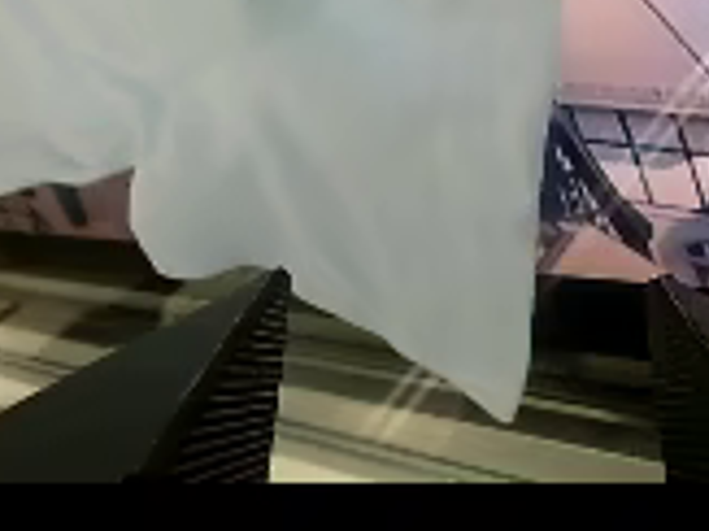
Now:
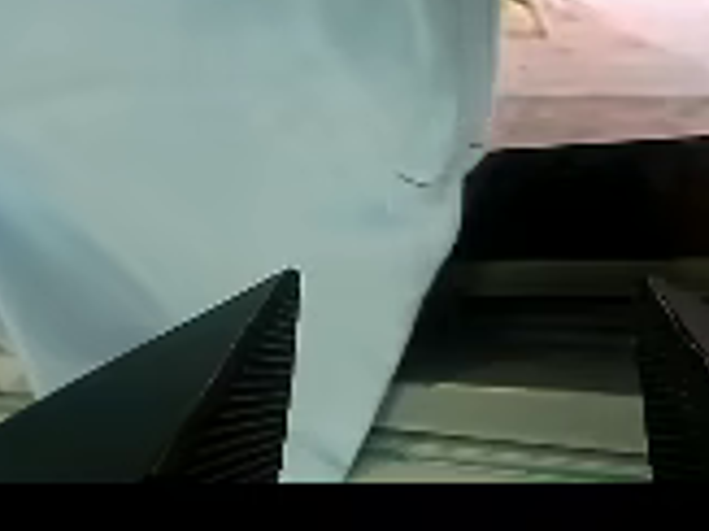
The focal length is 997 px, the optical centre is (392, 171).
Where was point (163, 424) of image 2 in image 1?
on the gripper
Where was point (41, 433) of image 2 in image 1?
on the gripper
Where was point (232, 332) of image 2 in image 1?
on the gripper
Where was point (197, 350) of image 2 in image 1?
on the gripper
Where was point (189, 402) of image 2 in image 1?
on the gripper
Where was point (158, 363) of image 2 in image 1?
on the gripper
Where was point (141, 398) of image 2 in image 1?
on the gripper
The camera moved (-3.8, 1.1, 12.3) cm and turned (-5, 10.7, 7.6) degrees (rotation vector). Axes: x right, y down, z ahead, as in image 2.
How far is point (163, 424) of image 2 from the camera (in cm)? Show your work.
Same point in image 1: it moves with the camera, so can't triangulate
Depth by eye ≈ 12.1 cm
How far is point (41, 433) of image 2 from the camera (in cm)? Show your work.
Same point in image 1: it moves with the camera, so can't triangulate
Depth by eye ≈ 11.2 cm
